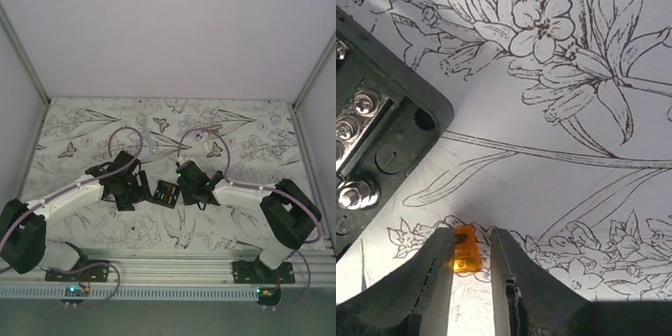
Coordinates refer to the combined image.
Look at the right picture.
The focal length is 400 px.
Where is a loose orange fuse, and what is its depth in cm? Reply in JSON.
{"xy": [466, 251], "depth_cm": 15.2}
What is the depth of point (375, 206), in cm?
13.8
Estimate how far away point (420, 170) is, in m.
0.149
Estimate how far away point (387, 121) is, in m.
0.119
